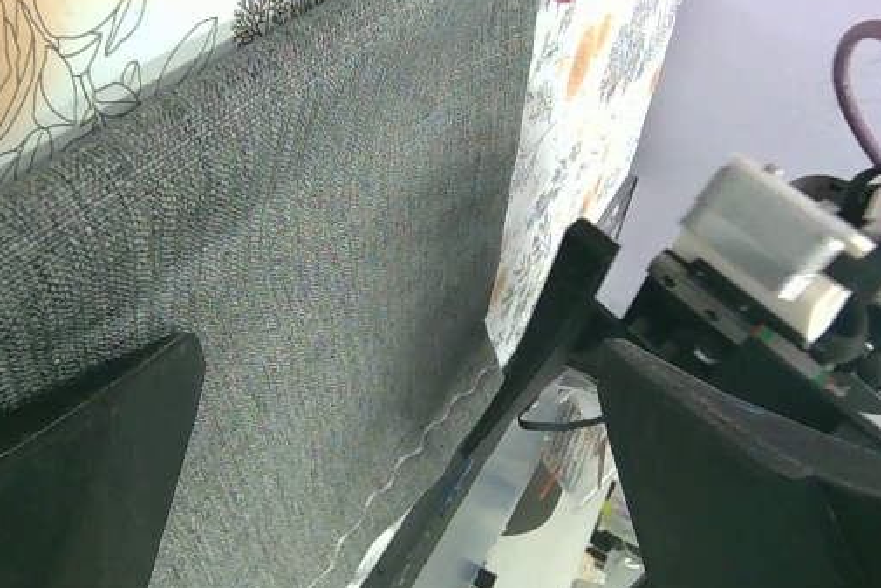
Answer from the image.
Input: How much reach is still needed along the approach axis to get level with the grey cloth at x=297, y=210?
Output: 1.4 in
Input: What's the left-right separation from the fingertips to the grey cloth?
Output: left 1.0 in
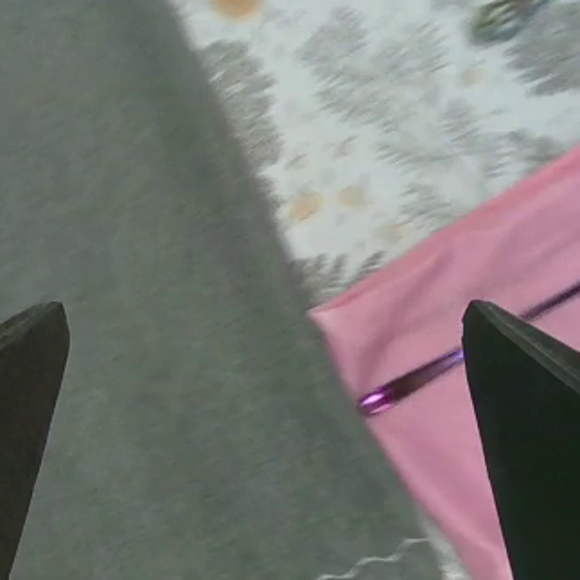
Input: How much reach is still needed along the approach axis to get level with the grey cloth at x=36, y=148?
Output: 9.3 in
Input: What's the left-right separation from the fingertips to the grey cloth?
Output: left 5.7 in
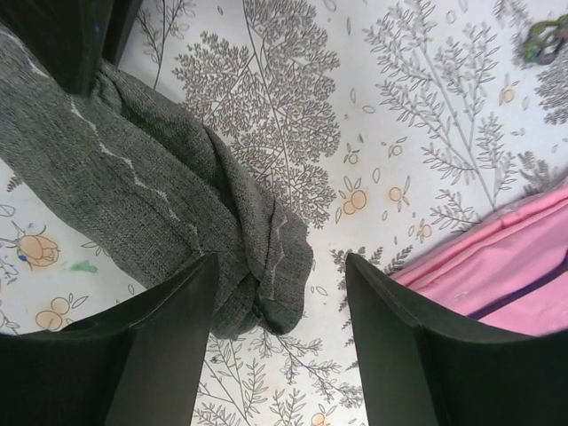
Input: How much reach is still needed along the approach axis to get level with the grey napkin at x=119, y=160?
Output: 1.7 in
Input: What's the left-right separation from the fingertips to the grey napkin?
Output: left 3.0 in
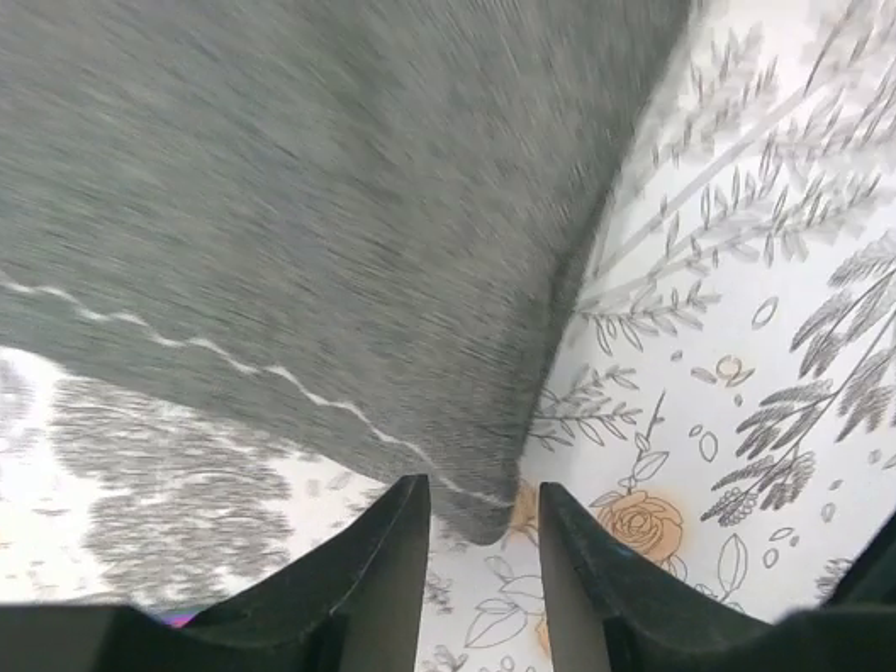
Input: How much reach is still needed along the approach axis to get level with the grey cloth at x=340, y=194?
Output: 2.7 in
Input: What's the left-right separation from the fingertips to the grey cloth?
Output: left 1.4 in
